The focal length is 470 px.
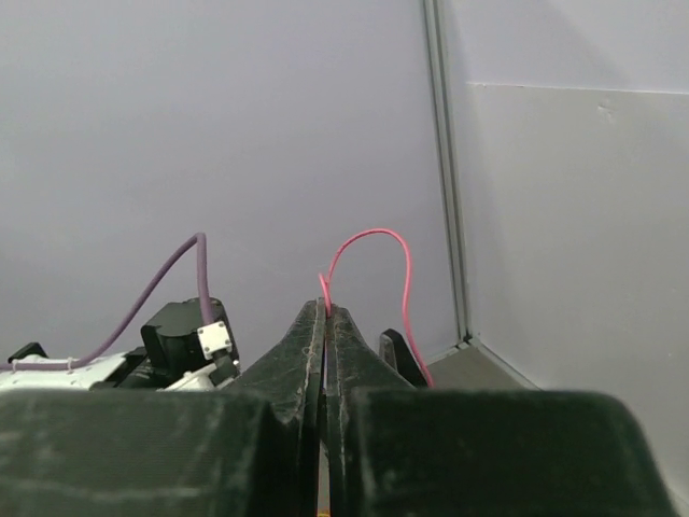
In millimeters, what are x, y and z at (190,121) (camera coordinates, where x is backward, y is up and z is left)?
(-776, 231, 260)

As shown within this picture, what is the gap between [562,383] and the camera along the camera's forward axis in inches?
34.97

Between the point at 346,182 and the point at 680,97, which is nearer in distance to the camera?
the point at 680,97

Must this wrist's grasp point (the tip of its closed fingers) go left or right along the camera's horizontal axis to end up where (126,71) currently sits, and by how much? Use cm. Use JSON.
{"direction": "left", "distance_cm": 33.5}

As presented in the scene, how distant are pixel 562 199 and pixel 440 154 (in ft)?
0.994

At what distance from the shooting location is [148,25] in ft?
2.319

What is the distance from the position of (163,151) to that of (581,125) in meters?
0.652

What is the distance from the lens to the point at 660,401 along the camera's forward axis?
2.263 ft

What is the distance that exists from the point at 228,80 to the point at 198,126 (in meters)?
0.093

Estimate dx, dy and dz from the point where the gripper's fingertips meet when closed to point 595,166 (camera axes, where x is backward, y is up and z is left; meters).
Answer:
(-0.512, 0.148, -0.362)

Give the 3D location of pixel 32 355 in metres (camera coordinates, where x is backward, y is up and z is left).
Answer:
(-0.528, -0.113, 0.361)

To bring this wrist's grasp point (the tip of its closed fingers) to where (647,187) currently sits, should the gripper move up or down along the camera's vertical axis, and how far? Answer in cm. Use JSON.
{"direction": "up", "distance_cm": 10.8}

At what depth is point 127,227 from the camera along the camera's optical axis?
798 mm

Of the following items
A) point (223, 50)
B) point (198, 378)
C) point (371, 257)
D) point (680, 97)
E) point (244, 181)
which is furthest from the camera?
point (371, 257)

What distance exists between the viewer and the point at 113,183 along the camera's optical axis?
76.6 cm

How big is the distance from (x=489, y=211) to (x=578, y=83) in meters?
0.320

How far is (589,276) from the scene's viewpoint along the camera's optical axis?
2.425ft

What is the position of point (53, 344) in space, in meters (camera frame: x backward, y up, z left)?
(-0.821, -0.154, 0.525)

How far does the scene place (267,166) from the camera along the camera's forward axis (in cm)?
85.1

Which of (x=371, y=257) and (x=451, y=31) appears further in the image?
(x=371, y=257)

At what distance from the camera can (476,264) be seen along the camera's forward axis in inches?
40.65

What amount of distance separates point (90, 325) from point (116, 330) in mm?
47

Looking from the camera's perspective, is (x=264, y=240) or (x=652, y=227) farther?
(x=264, y=240)

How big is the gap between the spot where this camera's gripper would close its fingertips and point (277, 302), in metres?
0.821

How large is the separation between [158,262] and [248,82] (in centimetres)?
35.6

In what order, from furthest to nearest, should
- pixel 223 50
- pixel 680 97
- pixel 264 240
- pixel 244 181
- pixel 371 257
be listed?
1. pixel 371 257
2. pixel 264 240
3. pixel 244 181
4. pixel 223 50
5. pixel 680 97

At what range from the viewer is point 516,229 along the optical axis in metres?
0.869
